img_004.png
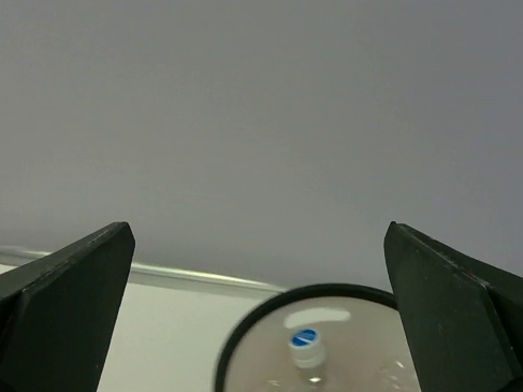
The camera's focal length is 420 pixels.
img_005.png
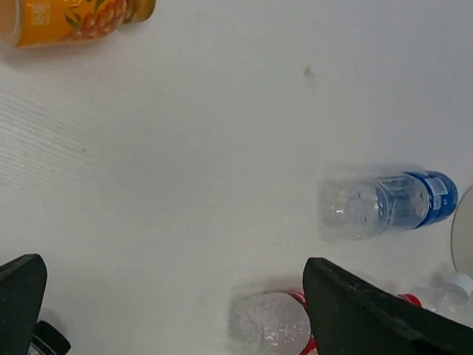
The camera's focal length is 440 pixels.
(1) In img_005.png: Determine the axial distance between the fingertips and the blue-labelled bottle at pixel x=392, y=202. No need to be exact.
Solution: ~226 mm.
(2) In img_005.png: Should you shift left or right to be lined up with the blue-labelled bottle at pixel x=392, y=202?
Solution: Right.
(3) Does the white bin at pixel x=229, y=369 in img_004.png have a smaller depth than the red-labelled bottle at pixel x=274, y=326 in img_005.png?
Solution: Yes.
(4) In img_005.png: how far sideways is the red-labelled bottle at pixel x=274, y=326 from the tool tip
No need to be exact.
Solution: Right 85 mm.
